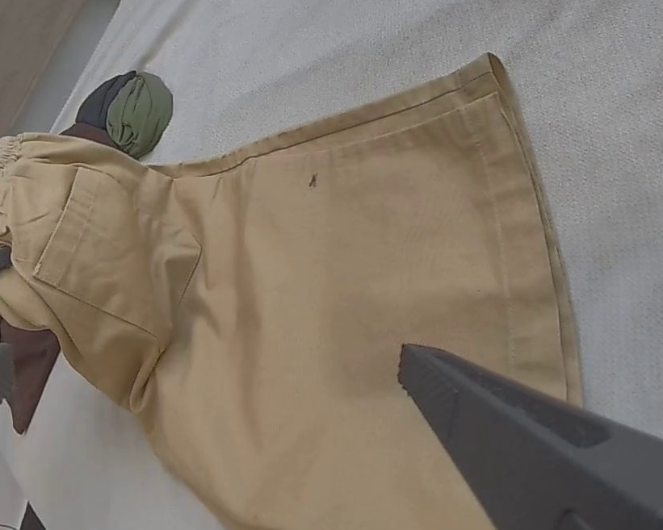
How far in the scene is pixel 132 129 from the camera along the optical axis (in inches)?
18.24

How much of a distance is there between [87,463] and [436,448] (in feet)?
1.023

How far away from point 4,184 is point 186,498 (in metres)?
0.247

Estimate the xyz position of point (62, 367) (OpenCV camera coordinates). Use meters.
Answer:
(-0.292, 0.134, 0.420)

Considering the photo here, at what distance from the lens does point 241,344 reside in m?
0.289

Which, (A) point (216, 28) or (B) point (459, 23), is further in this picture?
(A) point (216, 28)

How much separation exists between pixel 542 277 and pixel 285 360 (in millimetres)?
149

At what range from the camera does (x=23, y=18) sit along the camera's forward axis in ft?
2.451

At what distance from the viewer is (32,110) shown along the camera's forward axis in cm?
81.2

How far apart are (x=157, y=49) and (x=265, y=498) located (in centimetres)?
62.5

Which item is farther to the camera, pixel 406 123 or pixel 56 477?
pixel 56 477

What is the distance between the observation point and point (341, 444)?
0.225 metres

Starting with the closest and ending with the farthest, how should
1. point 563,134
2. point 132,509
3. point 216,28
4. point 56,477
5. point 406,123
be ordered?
point 563,134, point 406,123, point 132,509, point 56,477, point 216,28

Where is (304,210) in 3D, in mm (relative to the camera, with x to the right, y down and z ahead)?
(-18, -37, 289)

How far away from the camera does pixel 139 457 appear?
30.5 cm

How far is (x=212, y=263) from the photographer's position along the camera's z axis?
32.5 cm

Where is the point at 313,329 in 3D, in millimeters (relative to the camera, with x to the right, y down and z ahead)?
(-10, 38, 258)

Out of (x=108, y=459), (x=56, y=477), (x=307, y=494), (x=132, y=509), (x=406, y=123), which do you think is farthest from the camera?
(x=56, y=477)

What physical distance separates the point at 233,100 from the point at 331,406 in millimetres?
295

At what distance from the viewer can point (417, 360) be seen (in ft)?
0.366

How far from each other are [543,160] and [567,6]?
9.6cm

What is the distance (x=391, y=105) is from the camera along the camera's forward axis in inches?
10.34

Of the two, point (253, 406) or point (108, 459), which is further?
point (108, 459)
